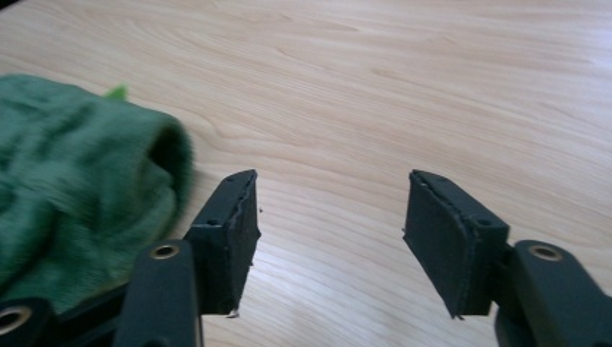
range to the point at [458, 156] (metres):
0.183
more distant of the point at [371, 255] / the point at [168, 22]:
point at [168, 22]
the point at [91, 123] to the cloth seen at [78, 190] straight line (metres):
0.036
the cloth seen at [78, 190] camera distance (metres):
0.134
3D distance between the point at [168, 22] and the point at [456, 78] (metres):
0.299
